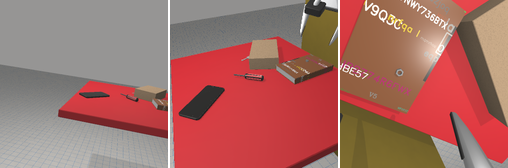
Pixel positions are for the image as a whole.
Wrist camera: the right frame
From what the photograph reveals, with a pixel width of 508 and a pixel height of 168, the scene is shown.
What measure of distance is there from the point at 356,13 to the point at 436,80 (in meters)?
0.159

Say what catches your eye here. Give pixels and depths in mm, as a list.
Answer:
- book (395, 47): 184 mm
- nut (400, 74): 197 mm

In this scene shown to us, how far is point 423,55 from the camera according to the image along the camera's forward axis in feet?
0.656

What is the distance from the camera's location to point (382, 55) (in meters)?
0.183

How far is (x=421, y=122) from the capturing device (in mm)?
271

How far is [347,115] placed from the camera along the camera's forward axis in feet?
1.513

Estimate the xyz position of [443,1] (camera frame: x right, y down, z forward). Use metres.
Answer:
(0.024, -0.107, 0.182)

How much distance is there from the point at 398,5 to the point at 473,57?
136 mm

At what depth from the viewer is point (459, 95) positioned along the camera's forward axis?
10.77 inches

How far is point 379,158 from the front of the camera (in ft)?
1.272

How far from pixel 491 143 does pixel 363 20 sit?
0.375 meters

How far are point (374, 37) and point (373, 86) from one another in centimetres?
6.8

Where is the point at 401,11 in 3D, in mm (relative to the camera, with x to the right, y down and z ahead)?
(-28, -91, 171)

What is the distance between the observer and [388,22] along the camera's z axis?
0.171 metres

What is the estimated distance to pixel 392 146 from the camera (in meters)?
0.468

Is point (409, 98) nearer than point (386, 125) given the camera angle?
Yes
